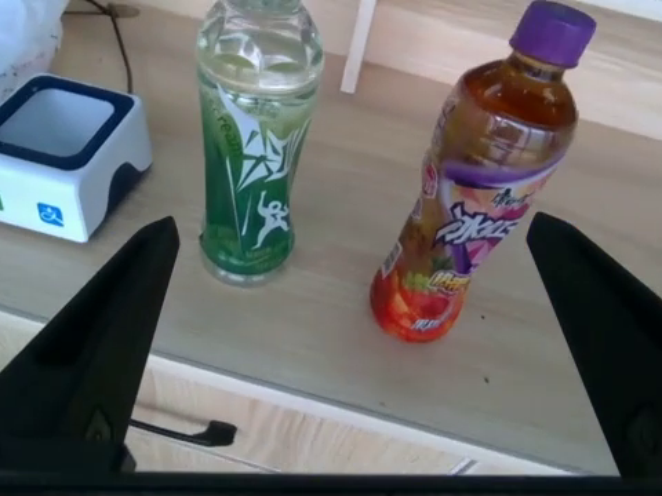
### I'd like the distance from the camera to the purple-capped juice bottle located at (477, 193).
216 millimeters.

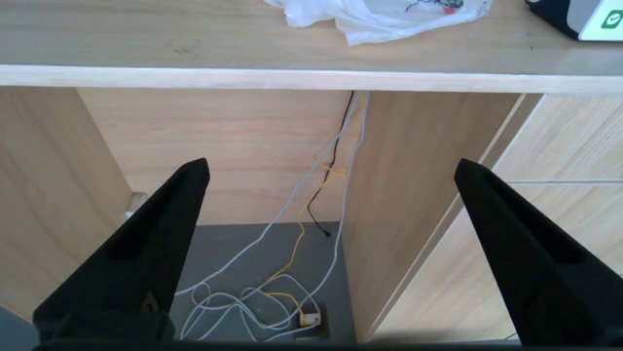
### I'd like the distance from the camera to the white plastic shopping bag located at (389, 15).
312 millimeters.

